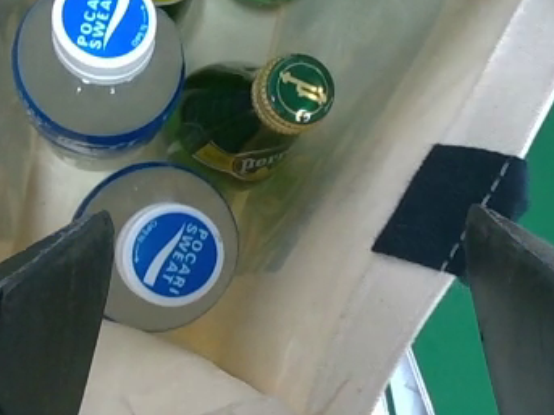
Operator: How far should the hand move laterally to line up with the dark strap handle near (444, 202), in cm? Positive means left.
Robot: -4.3
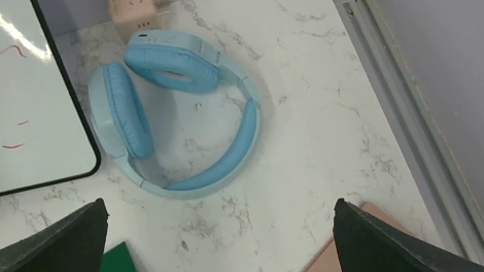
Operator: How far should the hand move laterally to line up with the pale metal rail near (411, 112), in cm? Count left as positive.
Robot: -23.9
